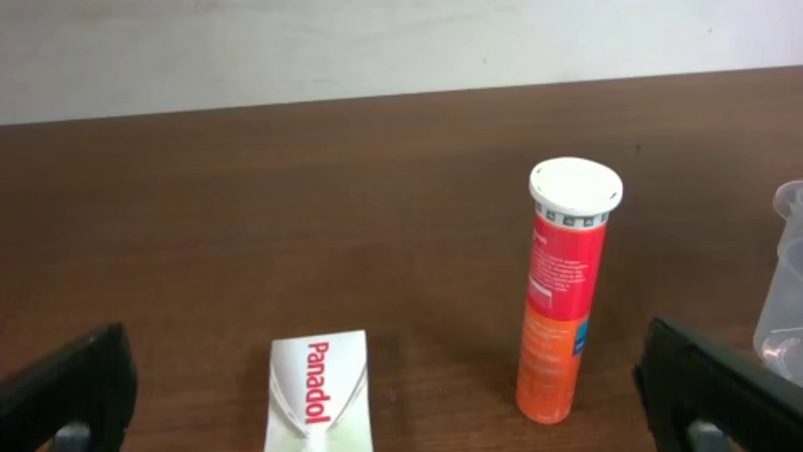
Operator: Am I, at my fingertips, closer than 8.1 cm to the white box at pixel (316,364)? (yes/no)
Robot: no
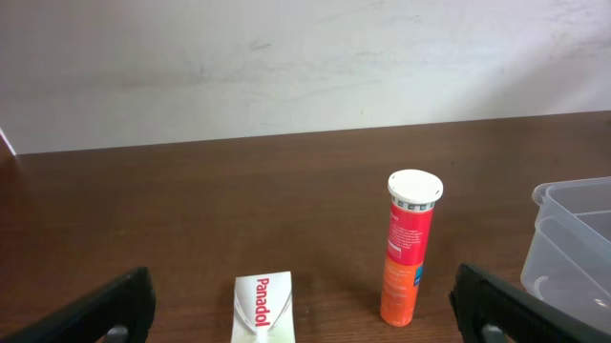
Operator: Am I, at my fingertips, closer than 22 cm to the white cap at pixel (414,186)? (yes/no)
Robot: yes
